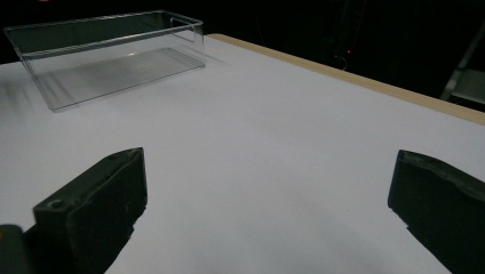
<question>Can you estimate how long the bin seen at (114, 54) is? Measure in millimetres.</question>
<answer>251</answer>
